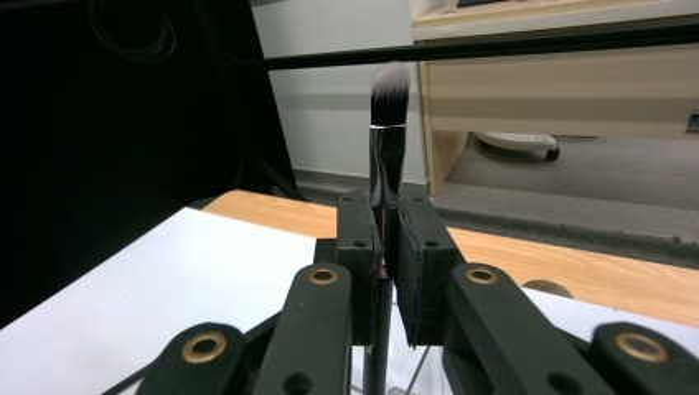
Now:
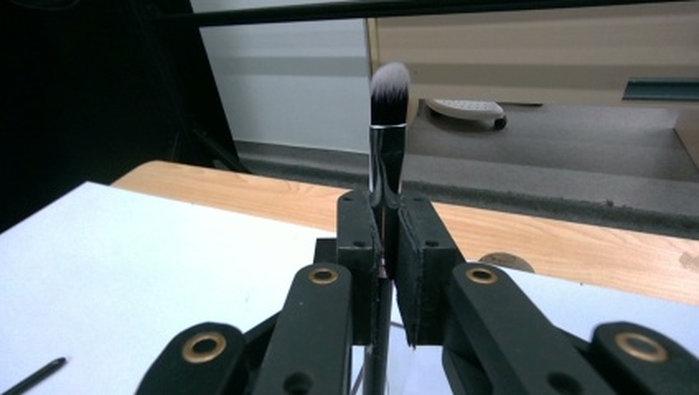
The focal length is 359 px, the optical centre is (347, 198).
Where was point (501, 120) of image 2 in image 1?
[554, 152]
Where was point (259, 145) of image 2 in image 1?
[315, 174]
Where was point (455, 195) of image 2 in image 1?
[505, 226]
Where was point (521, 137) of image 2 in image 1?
[576, 168]
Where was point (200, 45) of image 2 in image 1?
[268, 86]
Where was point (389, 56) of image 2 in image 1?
[439, 92]
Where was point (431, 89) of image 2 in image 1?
[478, 121]
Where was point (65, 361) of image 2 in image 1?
hidden
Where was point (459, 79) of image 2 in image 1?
[509, 113]
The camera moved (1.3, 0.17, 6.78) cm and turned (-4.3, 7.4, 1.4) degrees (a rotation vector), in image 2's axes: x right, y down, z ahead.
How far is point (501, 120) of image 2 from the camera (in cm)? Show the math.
Match in image 1: (554, 152)
Lens distortion: small
Corrected for the turn = (554, 152) rotated by (4.3, -7.4, -1.4) degrees = (497, 124)
Parallax in x = 497 - 501 = -4 px, too small to triangulate
Depth ≈ 166.4 cm
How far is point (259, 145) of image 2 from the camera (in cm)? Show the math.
Match in image 1: (315, 174)
Lens distortion: small
Corrected for the turn = (315, 174) rotated by (4.3, -7.4, -1.4) degrees = (266, 147)
Parallax in x = 266 - 259 = 7 px, too small to triangulate
Depth ≈ 175.6 cm
